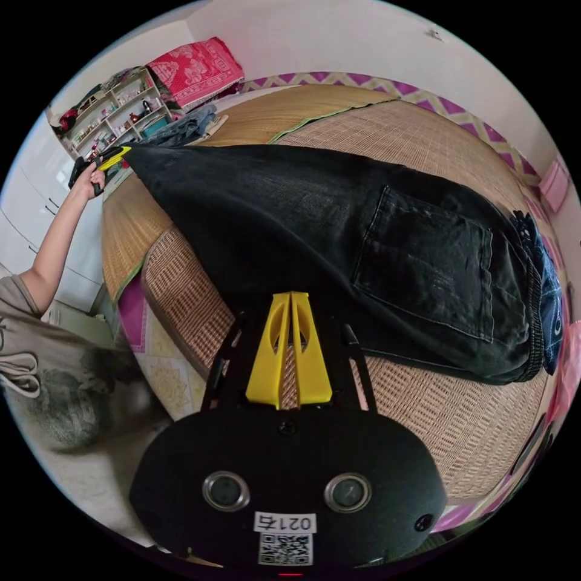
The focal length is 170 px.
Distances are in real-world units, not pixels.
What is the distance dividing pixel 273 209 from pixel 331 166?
0.670 feet

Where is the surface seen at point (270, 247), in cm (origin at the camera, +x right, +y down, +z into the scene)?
(-4.0, -8.4, 29.7)

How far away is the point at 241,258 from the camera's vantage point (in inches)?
12.36

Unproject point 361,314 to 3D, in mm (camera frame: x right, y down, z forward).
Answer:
(108, 31, 260)

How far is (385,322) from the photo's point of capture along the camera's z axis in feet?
0.812

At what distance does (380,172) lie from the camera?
33.5cm

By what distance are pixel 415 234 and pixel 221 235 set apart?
38.8 centimetres

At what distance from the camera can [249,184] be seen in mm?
361

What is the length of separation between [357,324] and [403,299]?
88mm

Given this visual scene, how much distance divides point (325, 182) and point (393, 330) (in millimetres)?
338

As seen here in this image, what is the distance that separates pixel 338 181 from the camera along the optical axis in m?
0.339

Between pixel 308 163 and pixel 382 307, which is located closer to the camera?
pixel 382 307

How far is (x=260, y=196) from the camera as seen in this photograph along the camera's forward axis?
34.4 centimetres

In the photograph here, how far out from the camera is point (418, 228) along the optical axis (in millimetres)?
272

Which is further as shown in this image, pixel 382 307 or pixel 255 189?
pixel 255 189

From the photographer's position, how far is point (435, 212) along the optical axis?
0.276m

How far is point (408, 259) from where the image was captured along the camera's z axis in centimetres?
25.7

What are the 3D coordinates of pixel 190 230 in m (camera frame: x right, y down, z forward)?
(-0.248, -0.155, 0.354)

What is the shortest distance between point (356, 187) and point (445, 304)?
0.300 meters
